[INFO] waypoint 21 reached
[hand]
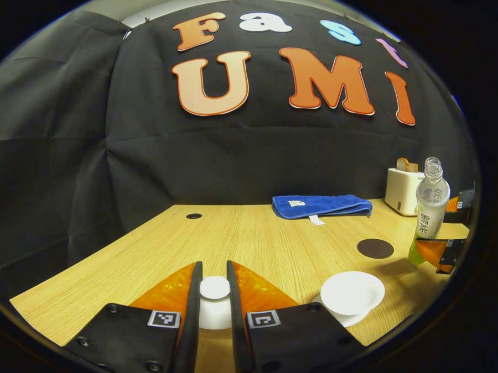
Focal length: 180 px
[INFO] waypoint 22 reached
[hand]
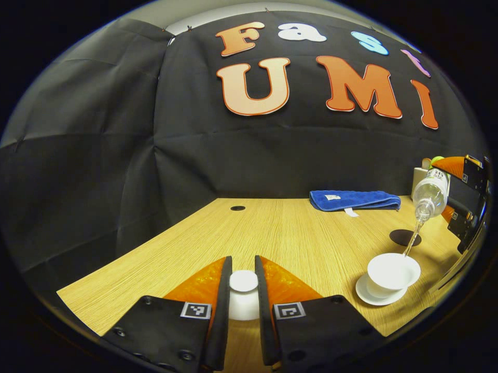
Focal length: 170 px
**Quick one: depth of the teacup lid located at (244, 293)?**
0.089 meters

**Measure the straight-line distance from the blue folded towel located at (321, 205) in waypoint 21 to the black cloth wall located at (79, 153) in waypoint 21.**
0.878 meters

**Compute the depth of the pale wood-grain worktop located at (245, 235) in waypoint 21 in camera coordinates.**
0.423 meters

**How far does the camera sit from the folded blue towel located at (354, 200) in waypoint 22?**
0.503 meters

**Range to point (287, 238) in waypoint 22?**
0.350 meters

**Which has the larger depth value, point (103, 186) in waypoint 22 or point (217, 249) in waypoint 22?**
point (103, 186) in waypoint 22

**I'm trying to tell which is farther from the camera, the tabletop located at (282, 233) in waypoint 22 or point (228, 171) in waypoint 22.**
point (228, 171) in waypoint 22

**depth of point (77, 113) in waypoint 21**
0.354 meters

